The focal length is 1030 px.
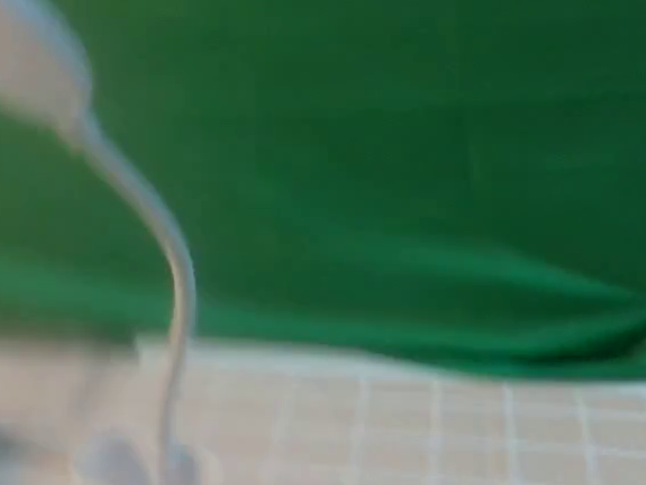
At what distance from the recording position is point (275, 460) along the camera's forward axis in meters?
0.581

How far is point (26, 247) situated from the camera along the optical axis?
0.676m

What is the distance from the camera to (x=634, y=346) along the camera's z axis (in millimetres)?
650

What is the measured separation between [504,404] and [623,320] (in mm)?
97

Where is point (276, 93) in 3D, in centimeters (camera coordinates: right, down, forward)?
(-2.6, -8.6, 61.3)

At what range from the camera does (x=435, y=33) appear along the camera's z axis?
0.583 meters

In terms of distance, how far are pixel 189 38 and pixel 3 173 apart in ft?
0.478

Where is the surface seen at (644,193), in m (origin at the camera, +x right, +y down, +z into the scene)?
(0.194, -0.030, 0.612)

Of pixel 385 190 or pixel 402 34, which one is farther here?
pixel 385 190

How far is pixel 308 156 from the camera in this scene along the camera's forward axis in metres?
0.628

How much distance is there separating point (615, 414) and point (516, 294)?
9.8 cm

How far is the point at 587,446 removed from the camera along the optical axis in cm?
58.7

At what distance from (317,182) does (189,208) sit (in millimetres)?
83

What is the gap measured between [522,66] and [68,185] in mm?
282

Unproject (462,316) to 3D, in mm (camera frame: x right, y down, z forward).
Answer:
(90, 48, 660)

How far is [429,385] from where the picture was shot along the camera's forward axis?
642mm

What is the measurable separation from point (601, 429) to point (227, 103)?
294 millimetres

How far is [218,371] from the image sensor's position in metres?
0.658

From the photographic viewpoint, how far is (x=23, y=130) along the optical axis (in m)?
0.636

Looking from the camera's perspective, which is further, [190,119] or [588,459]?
[190,119]
